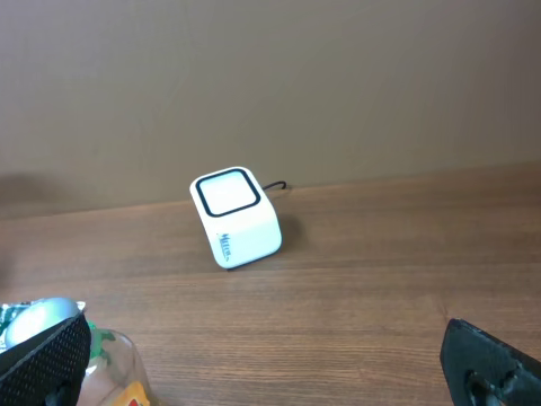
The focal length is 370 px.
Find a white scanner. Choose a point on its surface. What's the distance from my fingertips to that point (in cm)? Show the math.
Where the fingertips would meet: pixel (265, 336), depth ≈ 9.5 cm
White scanner: pixel (236, 217), depth ≈ 44.9 cm
Ahead = object depth − fingertip depth = 44.9 − 9.5 = 35.4 cm
Right of the fingertips ≈ -3.6 cm
Down from the fingertips ≈ -1.7 cm
Total distance = √(ahead² + right² + down²) = √(35.4² + (-3.6)² + (-1.7)²) = 35.6 cm
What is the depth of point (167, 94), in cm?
60.2
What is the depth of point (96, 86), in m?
0.615
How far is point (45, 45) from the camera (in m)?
0.596
